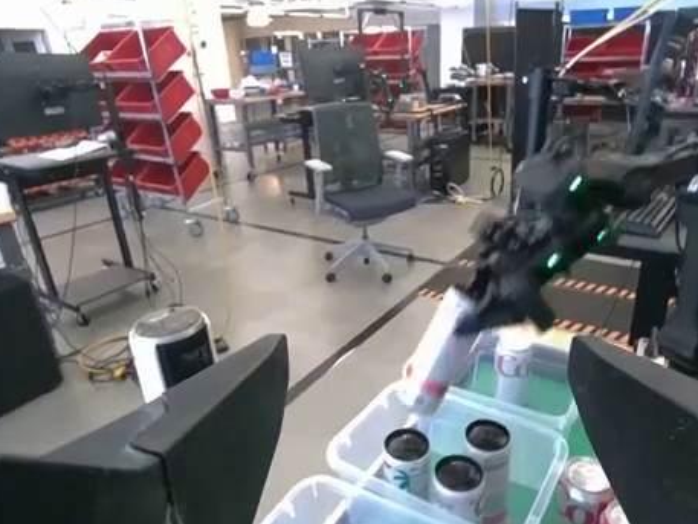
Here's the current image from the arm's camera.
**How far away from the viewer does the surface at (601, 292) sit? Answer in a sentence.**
The range from the camera to the surface at (601, 292) is 2.98m.

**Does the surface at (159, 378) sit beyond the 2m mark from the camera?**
No.

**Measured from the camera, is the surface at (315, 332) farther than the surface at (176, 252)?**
No.

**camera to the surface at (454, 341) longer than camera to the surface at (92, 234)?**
No.

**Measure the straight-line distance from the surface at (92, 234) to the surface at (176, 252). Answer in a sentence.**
As the crow flies, the surface at (92, 234) to the surface at (176, 252) is 0.83m.

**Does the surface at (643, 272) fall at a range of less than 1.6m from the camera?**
Yes.

